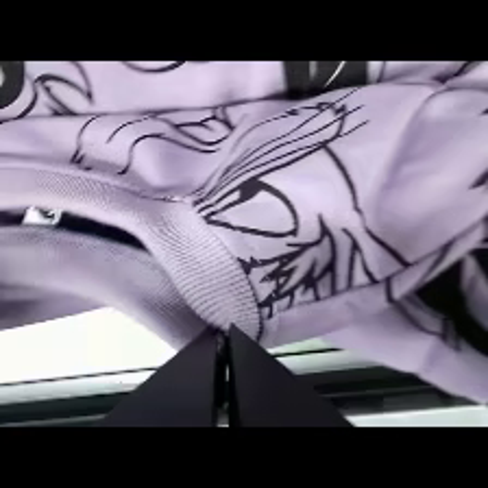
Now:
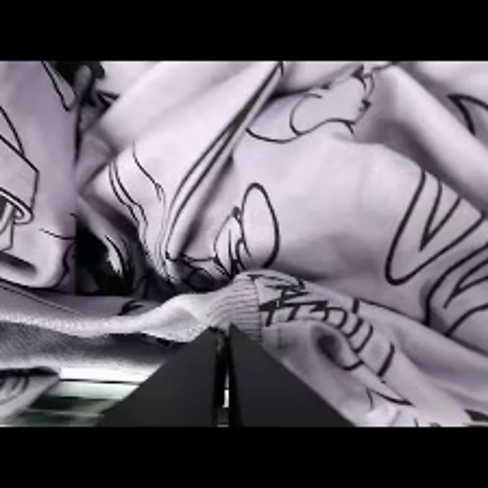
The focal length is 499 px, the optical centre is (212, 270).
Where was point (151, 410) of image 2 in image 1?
on the gripper
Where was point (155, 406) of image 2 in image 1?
on the gripper
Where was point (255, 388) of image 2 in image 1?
on the gripper
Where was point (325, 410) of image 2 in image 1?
on the gripper
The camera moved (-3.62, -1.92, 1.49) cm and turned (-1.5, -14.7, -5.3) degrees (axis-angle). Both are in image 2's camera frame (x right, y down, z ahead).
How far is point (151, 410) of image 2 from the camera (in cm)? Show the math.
Match in image 1: it moves with the camera, so can't triangulate
Estimated depth ≈ 12.8 cm
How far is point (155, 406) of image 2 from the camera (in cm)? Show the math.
Match in image 1: it moves with the camera, so can't triangulate
Estimated depth ≈ 13.0 cm
